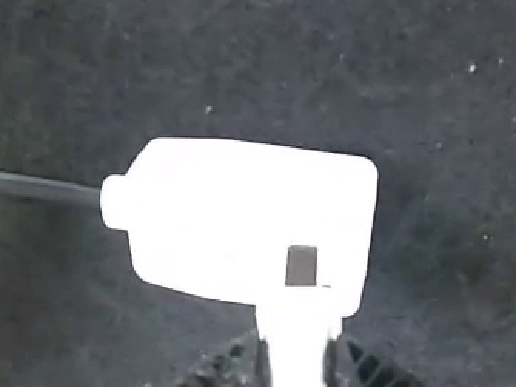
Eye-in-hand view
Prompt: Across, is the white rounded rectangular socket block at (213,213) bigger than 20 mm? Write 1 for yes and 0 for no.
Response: 1

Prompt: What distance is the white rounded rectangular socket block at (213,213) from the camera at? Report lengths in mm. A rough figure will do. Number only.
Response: 137

